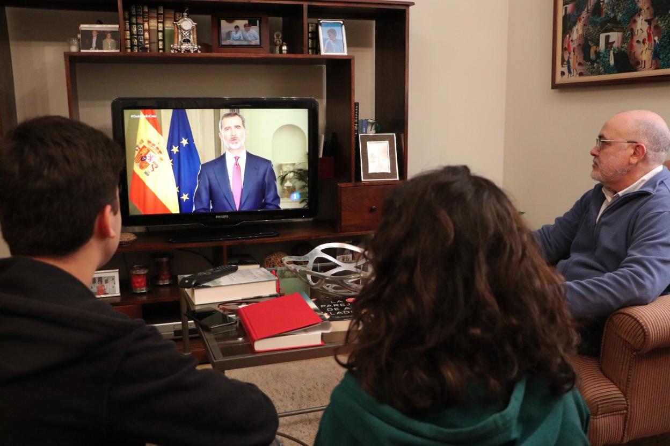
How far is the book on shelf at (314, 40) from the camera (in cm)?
305.7
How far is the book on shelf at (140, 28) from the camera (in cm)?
278.9
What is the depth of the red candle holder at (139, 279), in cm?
289.5
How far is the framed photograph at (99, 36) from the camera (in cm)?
277.0
